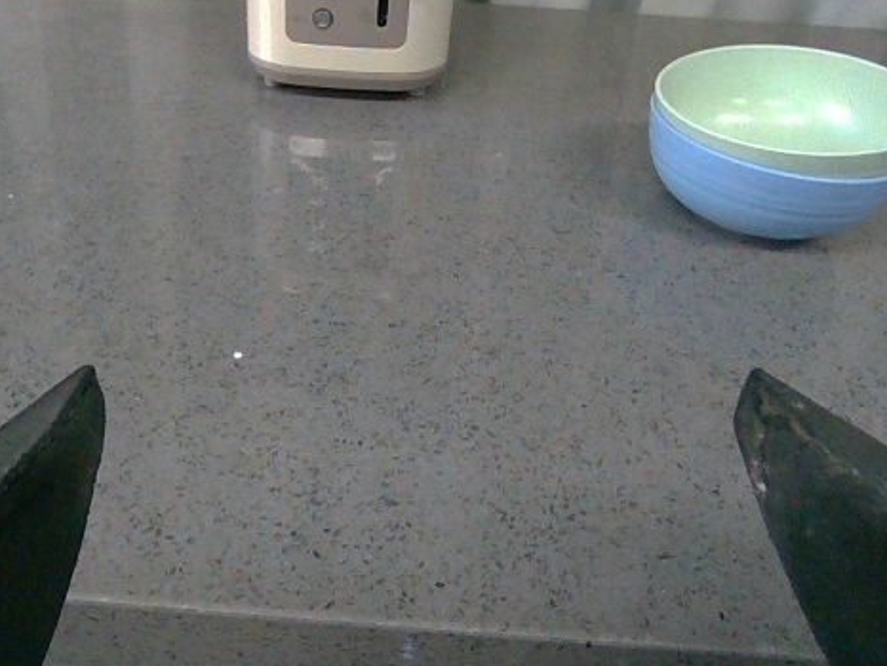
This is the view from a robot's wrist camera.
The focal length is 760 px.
forward gap from the jaw tips along the gripper's axis to the blue bowl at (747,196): 10.4 inches.
required lateral move for the blue bowl: Right.
